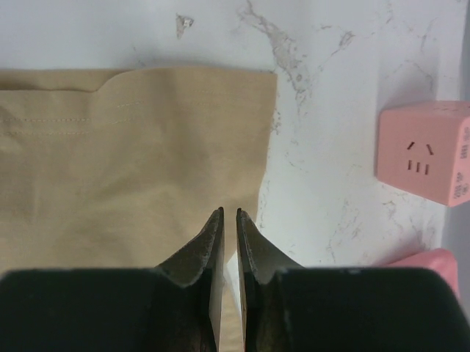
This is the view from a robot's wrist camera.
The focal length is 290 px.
Input: For the tan cloth at (120, 160) to come early in a sideways sweep across the picture, which side should the sweep start on, right or left?
Output: left
Input: For someone standing behind the camera and looking the same way, is the tan cloth at (120, 160) to their left or right?
Output: left
